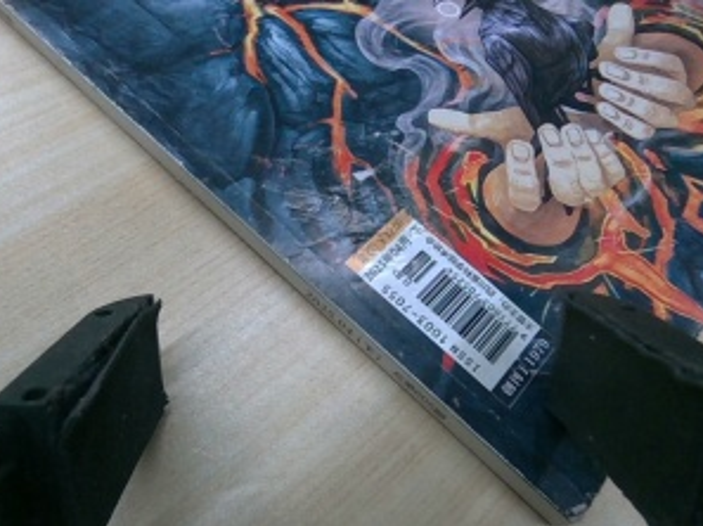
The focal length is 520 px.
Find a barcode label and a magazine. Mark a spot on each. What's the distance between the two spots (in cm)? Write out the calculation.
Barcode label: at (410, 266), depth ≈ 11.3 cm
Magazine: at (469, 157), depth ≈ 12.7 cm
Gap across the image ≈ 3.2 cm
Depth gap = 12.7 − 11.3 = 1.4 cm
Distance = √(gap across the image² + depth gap²) = √(3.2² + 1.4²) = 3.5 cm
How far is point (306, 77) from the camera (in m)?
0.133
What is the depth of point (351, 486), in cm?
9.8
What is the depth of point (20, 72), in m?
0.137
